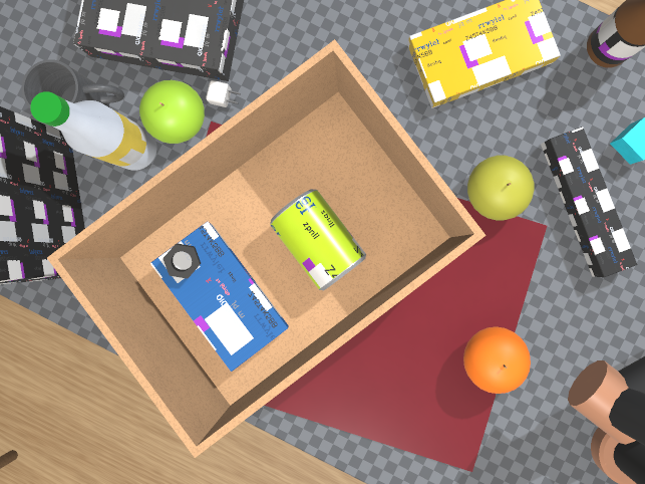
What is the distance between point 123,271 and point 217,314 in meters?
0.14

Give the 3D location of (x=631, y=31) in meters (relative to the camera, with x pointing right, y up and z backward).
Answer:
(0.356, 0.242, -0.681)

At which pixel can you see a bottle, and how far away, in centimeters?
[96, 131], 66.1 centimeters

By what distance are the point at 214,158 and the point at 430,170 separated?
0.25 m

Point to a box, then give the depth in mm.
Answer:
[223,298], 765 mm

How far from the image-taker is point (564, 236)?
2.586 ft

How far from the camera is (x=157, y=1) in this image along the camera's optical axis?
0.77 metres

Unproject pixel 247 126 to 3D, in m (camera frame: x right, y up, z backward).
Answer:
(-0.083, 0.128, -0.673)

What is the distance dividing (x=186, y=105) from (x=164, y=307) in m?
0.26

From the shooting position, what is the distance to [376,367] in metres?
0.80

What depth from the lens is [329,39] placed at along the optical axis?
0.81 metres

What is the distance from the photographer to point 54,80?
79.0 centimetres

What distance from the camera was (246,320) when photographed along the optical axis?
764mm

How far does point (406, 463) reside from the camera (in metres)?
0.80

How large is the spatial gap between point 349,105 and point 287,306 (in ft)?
0.91

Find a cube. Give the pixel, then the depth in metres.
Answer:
(637, 141), 0.747 metres

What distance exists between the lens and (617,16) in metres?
0.69
